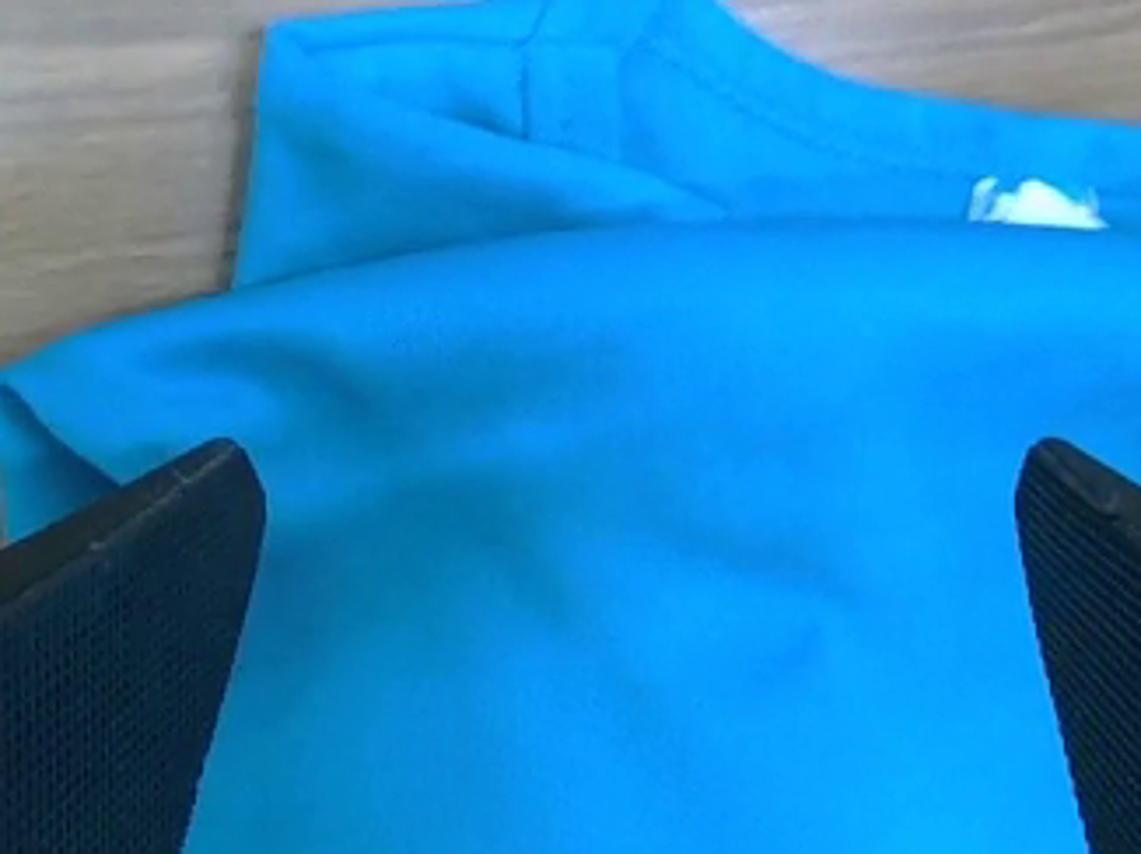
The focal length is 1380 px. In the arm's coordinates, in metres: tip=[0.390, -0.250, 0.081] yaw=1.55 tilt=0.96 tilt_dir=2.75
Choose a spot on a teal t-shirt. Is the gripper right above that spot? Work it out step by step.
Teal t-shirt: at (635, 355)
Spot straight below the gripper: (502, 440)
Gap right in the image ≈ 0.018 m
Gap up in the image ≈ 0.011 m
Image right, in the arm's axes = (cos(yaw), sin(yaw)) = (cos(1.55), sin(1.55)) = (0.021, 1.000)
Image up, in the arm's axes = (-sin(yaw), cos(yaw)) = (-1.000, 0.021)
Move = gap right × image right + gap up × image up = 0.018 × (0.021, 1.000) + 0.011 × (-1.000, 0.021) = (-0.011, 0.018) m
Goal = tip + move = (0.390, -0.250) + (-0.011, 0.018) = (0.379, -0.232) m
Distance to move = √((-0.011)² + 0.018²) = 0.021 m
Lined up (within 0.02 m)? 0.021 ≥ 0.02, so no
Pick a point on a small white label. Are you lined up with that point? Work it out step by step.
Small white label: at (1041, 208)
Spot straight below the gripper: (502, 440)
Gap right in the image ≈ 0.103 m
Gap up in the image ≈ 0.035 m
Image right, in the arm's axes = (cos(yaw), sin(yaw)) = (cos(1.55), sin(1.55)) = (0.021, 1.000)
Image up, in the arm's axes = (-sin(yaw), cos(yaw)) = (-1.000, 0.021)
Move = gap right × image right + gap up × image up = 0.103 × (0.021, 1.000) + 0.035 × (-1.000, 0.021) = (-0.033, 0.104) m
Goal = tip + move = (0.390, -0.250) + (-0.033, 0.104) = (0.357, -0.146) m
Distance to move = √((-0.033)² + 0.104²) = 0.109 m
Lined up (within 0.02 m)? 0.109 ≥ 0.02, so no
